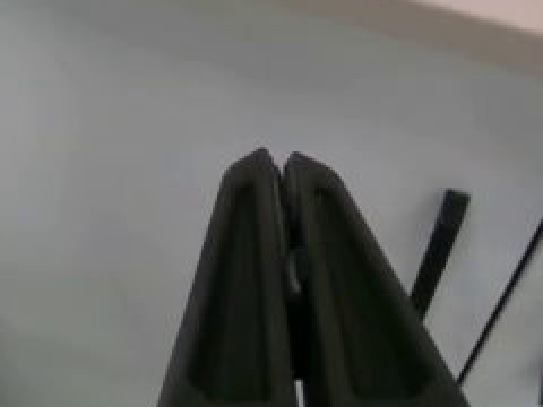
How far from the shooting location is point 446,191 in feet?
1.14

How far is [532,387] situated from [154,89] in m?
0.27

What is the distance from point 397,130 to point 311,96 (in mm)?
42

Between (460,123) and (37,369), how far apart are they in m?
0.49

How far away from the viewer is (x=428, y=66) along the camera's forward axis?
309 mm

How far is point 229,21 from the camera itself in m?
0.33

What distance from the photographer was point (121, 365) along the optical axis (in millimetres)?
595

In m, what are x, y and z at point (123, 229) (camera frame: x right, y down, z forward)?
(-0.098, 0.017, 0.469)

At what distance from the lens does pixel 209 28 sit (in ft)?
1.09

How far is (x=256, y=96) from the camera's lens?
1.161 ft

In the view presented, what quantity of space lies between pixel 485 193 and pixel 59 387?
0.47 meters

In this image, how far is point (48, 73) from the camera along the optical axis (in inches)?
15.62

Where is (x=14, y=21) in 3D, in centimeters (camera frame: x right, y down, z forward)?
(-13.8, -9.6, 38.0)

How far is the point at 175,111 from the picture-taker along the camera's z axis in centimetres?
38.1

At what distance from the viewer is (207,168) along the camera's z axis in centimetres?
40.2

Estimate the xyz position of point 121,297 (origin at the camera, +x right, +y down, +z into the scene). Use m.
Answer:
(-0.111, 0.068, 0.524)
